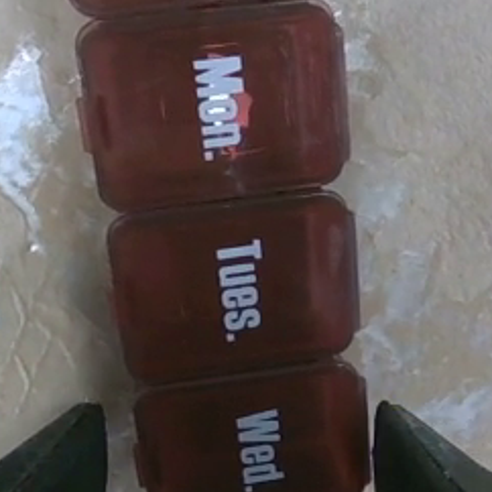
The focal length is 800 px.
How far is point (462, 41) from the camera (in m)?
0.144
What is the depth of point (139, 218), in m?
0.123
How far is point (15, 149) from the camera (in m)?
0.139
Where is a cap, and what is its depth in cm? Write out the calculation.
Pixel: (218, 104)
Opposite edges: (83, 120), (345, 88)
Apparent size = sqrt((345 - 83)^2 + (120 - 88)^2) = 264 px
Physical size: about 3.9 cm
Distance from the camera = focal length * physical size / apparent size = 800 * 3.9 / 264 = 11.8 cm
